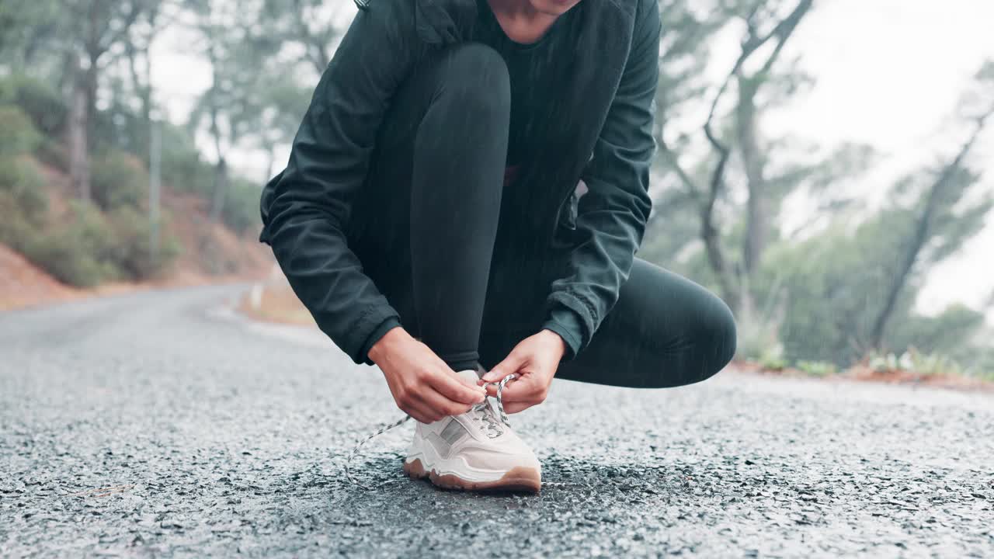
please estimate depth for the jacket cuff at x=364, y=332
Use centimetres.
Roughly 137.7 cm.
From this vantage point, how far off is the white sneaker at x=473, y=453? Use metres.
Roughly 1.483 m.
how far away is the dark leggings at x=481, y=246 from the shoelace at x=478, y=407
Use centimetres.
Roughly 23.7 cm.
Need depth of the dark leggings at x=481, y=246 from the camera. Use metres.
Roughly 1.485 m.
